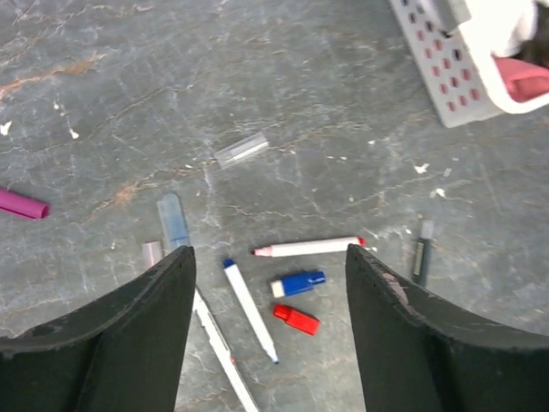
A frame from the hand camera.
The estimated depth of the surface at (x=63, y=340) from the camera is 2.6 inches.
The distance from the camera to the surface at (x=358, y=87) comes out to 12.3 inches.
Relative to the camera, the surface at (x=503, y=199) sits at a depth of 12.7 inches.
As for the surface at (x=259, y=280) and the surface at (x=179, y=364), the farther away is the surface at (x=259, y=280).
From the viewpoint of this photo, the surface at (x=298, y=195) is 11.9 inches away.
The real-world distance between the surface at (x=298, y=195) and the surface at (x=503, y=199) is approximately 6.8 inches.
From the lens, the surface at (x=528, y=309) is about 12.7 inches away.
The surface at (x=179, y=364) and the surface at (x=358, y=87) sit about 10.2 inches from each other.
